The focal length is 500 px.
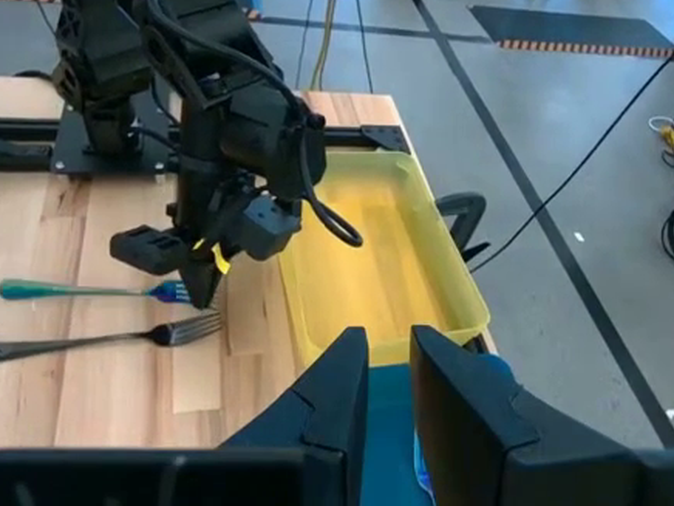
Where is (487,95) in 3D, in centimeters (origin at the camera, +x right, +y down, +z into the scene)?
(73.9, -77.3, 244.6)

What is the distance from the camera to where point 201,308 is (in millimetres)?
496

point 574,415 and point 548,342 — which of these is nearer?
point 574,415

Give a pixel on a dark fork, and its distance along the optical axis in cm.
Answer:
[177, 333], 48.4 cm

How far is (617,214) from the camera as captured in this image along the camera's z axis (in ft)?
6.75

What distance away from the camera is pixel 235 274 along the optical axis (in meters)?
0.54

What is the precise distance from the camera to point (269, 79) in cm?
36.5

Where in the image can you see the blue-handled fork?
(87, 291)

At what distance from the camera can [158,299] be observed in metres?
0.51

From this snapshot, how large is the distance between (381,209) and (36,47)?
210.4cm

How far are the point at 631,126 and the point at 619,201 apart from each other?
2.187ft

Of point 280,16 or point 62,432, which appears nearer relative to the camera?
point 62,432

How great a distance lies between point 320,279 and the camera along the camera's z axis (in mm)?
559

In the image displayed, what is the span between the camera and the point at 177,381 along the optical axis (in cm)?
45.8

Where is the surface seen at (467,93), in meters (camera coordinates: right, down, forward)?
(0.637, -0.775, 2.434)

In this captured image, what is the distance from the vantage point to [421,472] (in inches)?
17.31

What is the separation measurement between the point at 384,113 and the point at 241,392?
0.48 meters

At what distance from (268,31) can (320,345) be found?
7.410 feet

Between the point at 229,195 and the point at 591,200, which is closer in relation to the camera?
the point at 229,195
